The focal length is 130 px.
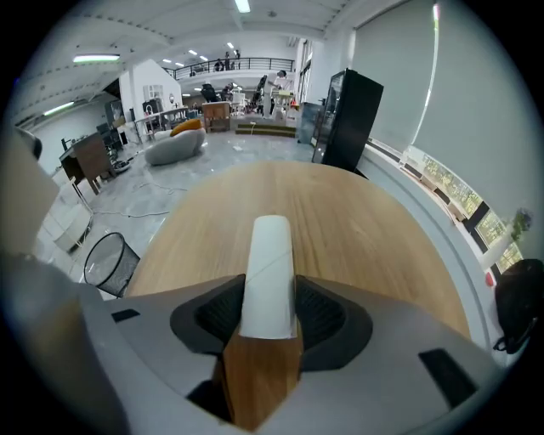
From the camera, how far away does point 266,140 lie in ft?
7.36

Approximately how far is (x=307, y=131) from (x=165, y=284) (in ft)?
9.13

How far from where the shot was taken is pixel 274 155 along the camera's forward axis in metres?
1.62

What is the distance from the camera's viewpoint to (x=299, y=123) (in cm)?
221.0

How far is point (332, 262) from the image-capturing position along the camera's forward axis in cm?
13.2

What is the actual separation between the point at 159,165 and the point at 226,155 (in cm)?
93.6

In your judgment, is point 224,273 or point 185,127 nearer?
point 224,273

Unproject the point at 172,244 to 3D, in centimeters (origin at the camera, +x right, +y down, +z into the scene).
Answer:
(-11.8, 3.6, 12.8)

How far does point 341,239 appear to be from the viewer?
15.7cm

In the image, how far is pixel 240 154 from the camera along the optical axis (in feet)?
5.26

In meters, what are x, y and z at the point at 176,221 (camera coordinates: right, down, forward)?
(-0.131, 0.010, 0.154)

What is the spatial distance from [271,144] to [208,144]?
110.0 centimetres

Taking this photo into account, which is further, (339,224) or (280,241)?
(339,224)

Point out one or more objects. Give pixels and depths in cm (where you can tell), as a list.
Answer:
- white cardboard tube [270,259]: 10.2 cm
- round wooden table [374,230]: 17.1 cm
- black wire-mesh trash bin [107,262]

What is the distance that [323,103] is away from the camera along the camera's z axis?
1.96 m

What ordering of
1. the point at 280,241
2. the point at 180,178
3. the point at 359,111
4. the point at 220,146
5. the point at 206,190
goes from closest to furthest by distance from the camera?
1. the point at 280,241
2. the point at 206,190
3. the point at 359,111
4. the point at 180,178
5. the point at 220,146

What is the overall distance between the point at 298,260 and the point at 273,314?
69 mm

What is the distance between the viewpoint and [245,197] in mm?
204
